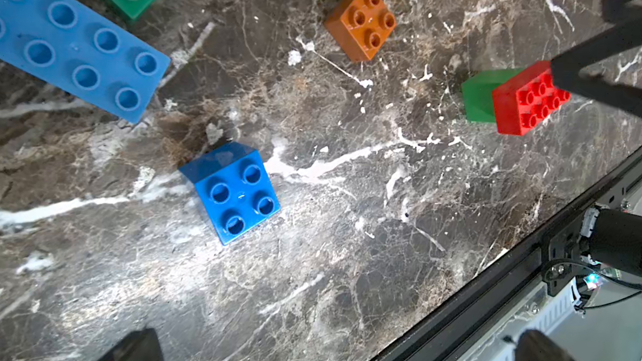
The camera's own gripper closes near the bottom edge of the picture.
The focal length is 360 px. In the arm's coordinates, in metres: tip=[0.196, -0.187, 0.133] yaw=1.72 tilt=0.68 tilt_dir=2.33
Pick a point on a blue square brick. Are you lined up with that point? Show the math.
Blue square brick: pixel (234, 191)
Where the gripper would land if lowered vertically: (230, 245)
Error right in the image: about 0.002 m
Error up in the image: about 0.023 m
Image right, in the arm's axes = (cos(yaw), sin(yaw)) = (cos(1.72), sin(1.72)) = (-0.149, 0.989)
Image up, in the arm's axes = (-sin(yaw), cos(yaw)) = (-0.989, -0.149)
Move = error right * image right + error up * image up = 0.002 * (-0.149, 0.989) + 0.023 * (-0.989, -0.149) = (-0.023, -0.001) m
Target = tip + move = (0.196, -0.187) + (-0.023, -0.001) = (0.173, -0.188) m
Distance to move = sqrt((-0.023)^2 + (-0.001)^2) = 0.023 m
Lined up (within 0.02 m)? 0.023 >= 0.02, so no
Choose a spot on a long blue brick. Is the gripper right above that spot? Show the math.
Long blue brick: pixel (61, 42)
Where the gripper would land if lowered vertically: (230, 245)
Error right in the image: about -0.058 m
Error up in the image: about 0.083 m
Image right, in the arm's axes = (cos(yaw), sin(yaw)) = (cos(1.72), sin(1.72)) = (-0.149, 0.989)
Image up, in the arm's axes = (-sin(yaw), cos(yaw)) = (-0.989, -0.149)
Move = error right * image right + error up * image up = -0.058 * (-0.149, 0.989) + 0.083 * (-0.989, -0.149) = (-0.073, -0.070) m
Target = tip + move = (0.196, -0.187) + (-0.073, -0.070) = (0.123, -0.257) m
Distance to move = sqrt((-0.073)^2 + (-0.070)^2) = 0.101 m
Lined up (within 0.02 m)? 0.101 >= 0.02, so no
